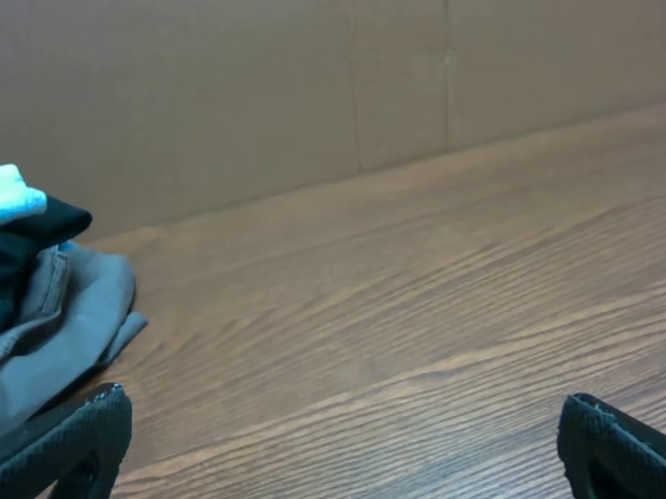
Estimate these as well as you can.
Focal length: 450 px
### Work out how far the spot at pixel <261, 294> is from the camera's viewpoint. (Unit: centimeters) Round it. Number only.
44

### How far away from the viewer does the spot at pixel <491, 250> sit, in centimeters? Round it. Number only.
45

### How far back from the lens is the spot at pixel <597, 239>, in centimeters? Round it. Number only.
44

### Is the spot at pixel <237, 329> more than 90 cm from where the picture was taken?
Nope

